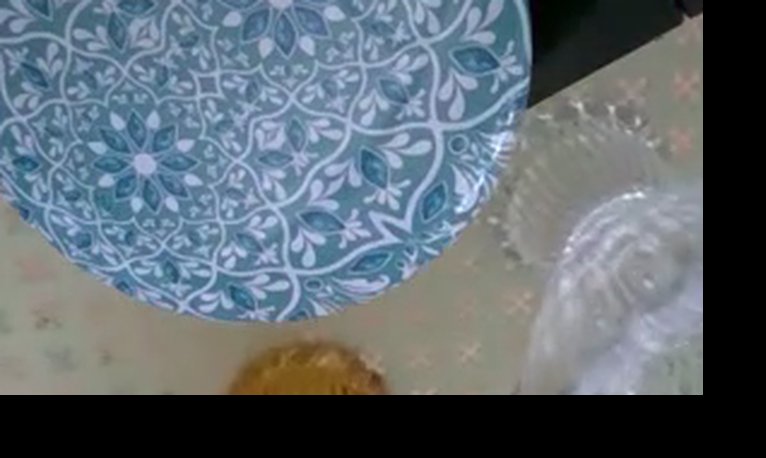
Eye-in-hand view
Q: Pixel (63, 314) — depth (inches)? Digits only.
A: 6.5
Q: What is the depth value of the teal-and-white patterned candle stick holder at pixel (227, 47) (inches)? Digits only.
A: 3.0
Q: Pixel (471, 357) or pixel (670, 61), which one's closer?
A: pixel (670, 61)
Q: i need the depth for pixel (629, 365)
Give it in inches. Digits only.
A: 2.8
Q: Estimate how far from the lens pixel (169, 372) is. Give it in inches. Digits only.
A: 6.9
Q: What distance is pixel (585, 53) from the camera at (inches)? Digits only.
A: 3.3
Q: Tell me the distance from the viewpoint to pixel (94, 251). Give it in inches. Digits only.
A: 3.3
